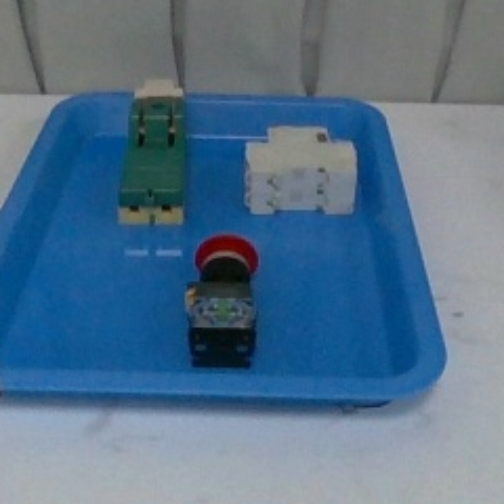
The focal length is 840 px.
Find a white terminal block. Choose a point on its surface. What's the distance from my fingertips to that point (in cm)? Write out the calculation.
Where the fingertips would meet: at (318, 352), depth ≈ 10.2 cm
White terminal block: at (301, 173), depth ≈ 58.2 cm
Forward = object depth − fingertip depth = 58.2 − 10.2 = 48.0 cm
Right of the fingertips ≈ 3.0 cm
Down from the fingertips ≈ -2.3 cm
Total distance = √(forward² + right² + down²) = √(48.0² + 3.0² + (-2.3)²) = 48.1 cm
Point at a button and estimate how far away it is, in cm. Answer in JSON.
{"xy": [219, 303], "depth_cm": 45.8}
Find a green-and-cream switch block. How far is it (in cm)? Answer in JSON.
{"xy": [152, 164], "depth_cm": 59.6}
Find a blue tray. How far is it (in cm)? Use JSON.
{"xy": [68, 248], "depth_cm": 55.3}
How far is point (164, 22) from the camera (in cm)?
71.3
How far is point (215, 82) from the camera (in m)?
0.740
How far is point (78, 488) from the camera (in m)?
0.394
